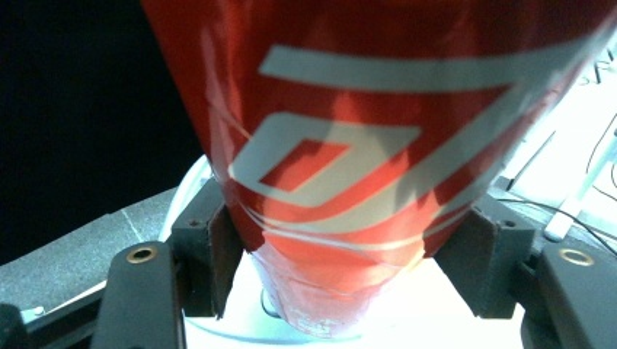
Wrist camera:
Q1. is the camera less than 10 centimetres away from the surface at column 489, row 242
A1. yes

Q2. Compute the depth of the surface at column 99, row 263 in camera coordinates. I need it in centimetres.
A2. around 125.8 centimetres

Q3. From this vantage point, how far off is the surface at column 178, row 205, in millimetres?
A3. around 231 millimetres

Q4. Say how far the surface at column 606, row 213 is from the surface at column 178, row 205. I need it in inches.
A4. around 78.2 inches

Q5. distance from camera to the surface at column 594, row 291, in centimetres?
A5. around 5.6 centimetres

